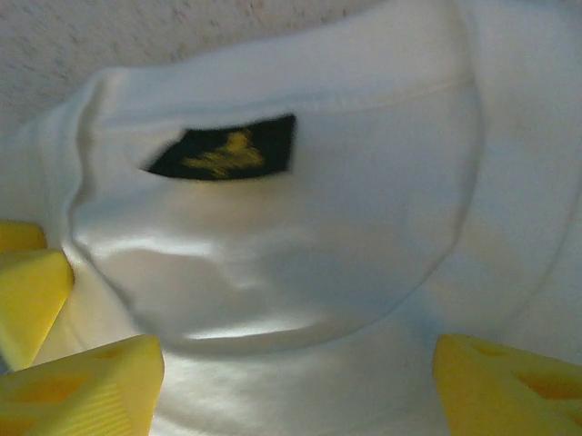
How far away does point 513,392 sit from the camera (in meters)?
0.06

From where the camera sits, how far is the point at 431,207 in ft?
0.39

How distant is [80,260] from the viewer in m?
0.14

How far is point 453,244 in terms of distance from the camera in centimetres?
11.6

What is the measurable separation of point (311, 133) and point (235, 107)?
31 millimetres

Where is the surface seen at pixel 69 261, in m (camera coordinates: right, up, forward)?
(-0.088, -0.016, 0.139)

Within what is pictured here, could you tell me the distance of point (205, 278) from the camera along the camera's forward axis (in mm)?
131

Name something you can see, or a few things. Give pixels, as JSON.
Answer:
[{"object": "small black label", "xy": [223, 148]}]

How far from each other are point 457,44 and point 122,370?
142 millimetres

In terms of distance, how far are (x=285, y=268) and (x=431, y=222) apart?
5.2 centimetres

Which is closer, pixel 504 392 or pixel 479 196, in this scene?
pixel 504 392

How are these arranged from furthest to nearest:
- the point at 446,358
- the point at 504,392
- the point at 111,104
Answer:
the point at 111,104
the point at 446,358
the point at 504,392

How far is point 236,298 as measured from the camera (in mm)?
128

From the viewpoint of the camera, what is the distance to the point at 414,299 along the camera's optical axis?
0.384 ft

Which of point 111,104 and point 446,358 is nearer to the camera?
point 446,358

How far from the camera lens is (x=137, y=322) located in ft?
0.44

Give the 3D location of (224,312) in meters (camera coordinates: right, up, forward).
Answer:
(-0.025, -0.033, 0.129)
